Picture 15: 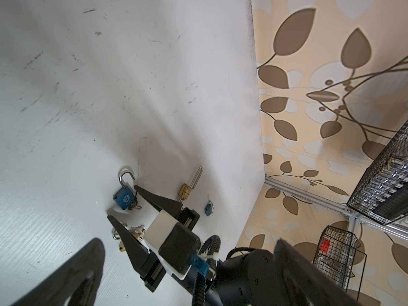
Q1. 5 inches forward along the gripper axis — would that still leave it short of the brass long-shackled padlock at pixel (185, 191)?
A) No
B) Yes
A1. B

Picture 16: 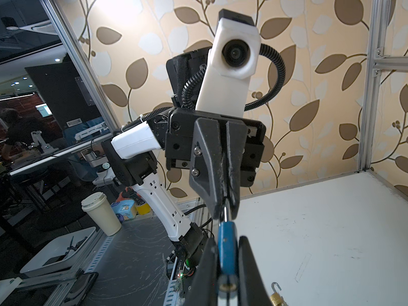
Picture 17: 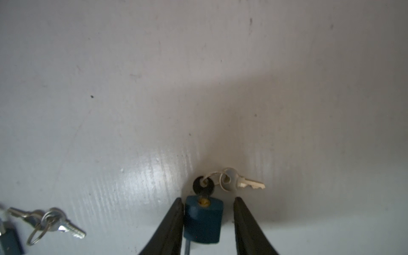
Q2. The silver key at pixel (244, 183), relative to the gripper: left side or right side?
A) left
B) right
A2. B

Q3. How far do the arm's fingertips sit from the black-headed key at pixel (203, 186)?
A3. 0.5 inches

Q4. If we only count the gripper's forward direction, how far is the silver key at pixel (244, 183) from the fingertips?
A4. 0.3 inches

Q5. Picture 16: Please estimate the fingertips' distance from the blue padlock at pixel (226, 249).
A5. 0.6 inches

